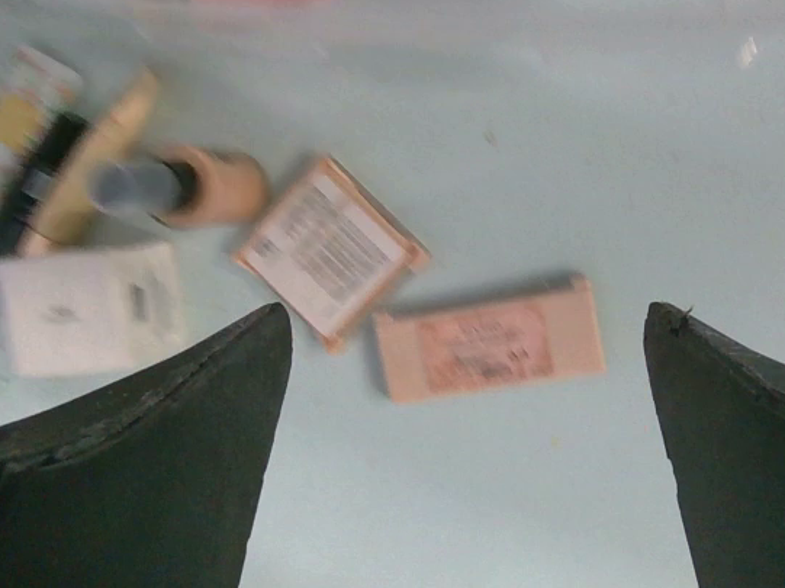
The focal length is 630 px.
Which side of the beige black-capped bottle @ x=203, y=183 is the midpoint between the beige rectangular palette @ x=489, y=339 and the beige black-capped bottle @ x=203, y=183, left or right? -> right
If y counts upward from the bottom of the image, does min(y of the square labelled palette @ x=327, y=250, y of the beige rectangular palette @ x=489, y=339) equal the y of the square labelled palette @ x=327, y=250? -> no
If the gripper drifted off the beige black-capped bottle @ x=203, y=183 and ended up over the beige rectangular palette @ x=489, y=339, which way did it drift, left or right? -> right
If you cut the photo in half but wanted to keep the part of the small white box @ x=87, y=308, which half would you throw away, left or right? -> right
